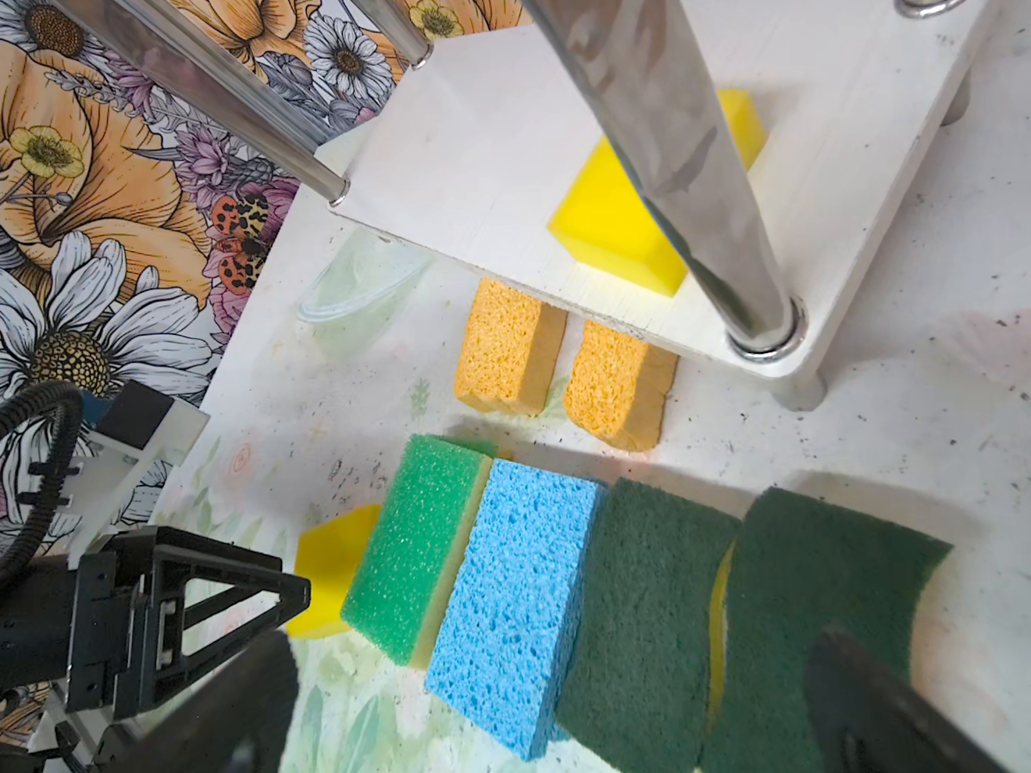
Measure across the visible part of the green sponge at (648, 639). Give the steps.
Physical size: about 6.1 cm
Edge pixels: (579, 626), (709, 652)
Apparent size = sqrt((709 - 579)^2 + (652 - 626)^2) = 133 px
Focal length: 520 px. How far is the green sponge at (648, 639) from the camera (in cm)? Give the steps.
Distance = focal length * physical size / apparent size = 520 * 6.1 / 133 = 23.8 cm
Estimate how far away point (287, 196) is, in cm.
86.5
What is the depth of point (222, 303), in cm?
78.9
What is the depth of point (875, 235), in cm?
20.8
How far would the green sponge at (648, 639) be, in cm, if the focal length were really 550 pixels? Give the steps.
Distance = focal length * physical size / apparent size = 550 * 6.1 / 133 = 25.2 cm
